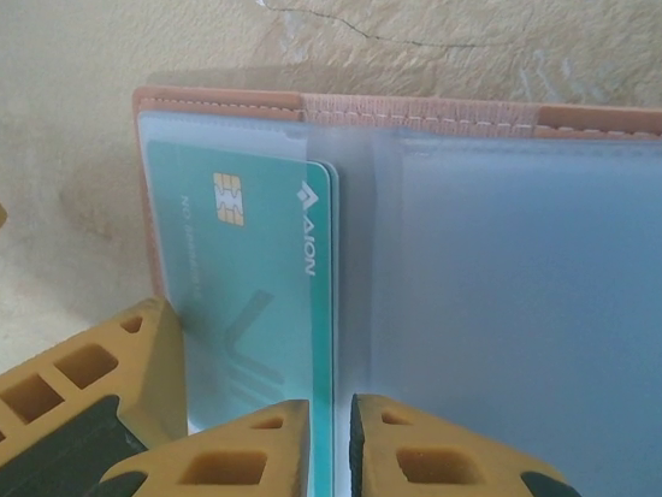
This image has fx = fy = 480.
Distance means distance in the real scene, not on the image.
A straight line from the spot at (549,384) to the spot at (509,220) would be 31mm long.
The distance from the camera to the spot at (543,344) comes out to 82mm.
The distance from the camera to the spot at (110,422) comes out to 87mm.
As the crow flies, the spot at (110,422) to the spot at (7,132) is 144mm.
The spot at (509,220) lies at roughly 79mm from the camera.
